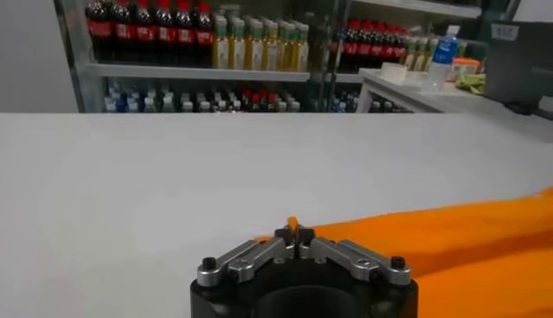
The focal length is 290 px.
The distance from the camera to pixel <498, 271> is 256 mm.
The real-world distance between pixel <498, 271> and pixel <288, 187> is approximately 222 mm.
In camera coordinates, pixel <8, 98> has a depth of 1309 mm.
